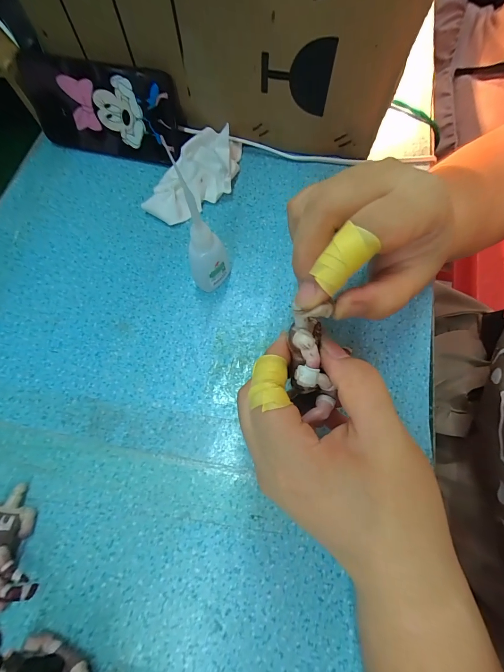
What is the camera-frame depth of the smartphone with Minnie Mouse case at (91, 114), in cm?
28.8
